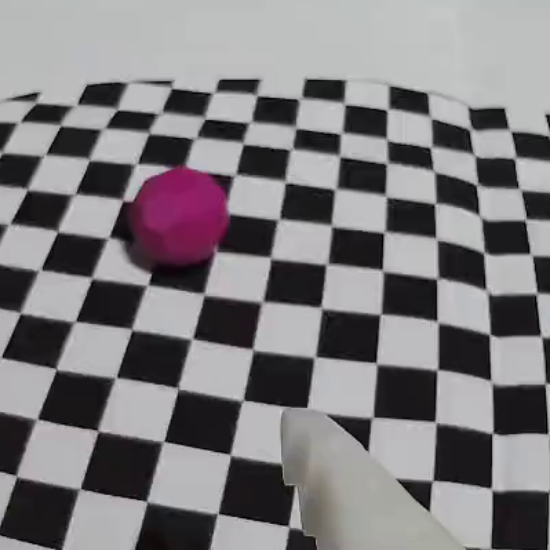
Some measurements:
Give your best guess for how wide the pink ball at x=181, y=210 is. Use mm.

It measures about 32 mm.

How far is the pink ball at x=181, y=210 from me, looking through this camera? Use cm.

Depth: 24.5 cm.

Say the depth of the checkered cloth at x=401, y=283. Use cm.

Somewhere near 25.9 cm.

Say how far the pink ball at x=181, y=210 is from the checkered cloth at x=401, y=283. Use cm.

8.1 cm

